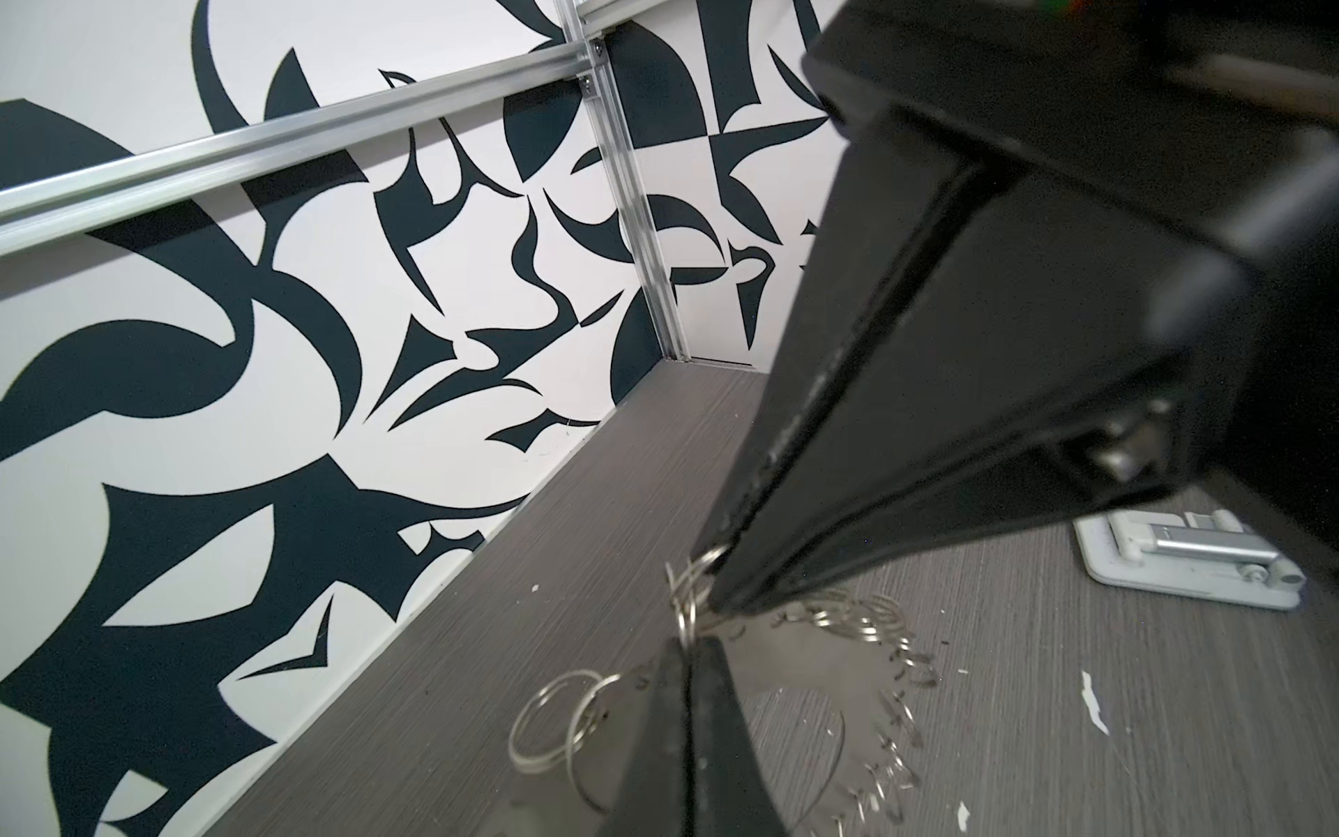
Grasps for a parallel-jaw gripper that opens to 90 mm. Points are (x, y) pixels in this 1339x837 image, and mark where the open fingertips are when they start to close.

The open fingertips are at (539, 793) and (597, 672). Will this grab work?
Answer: Yes

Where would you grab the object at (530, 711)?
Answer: [[510, 712], [553, 723]]

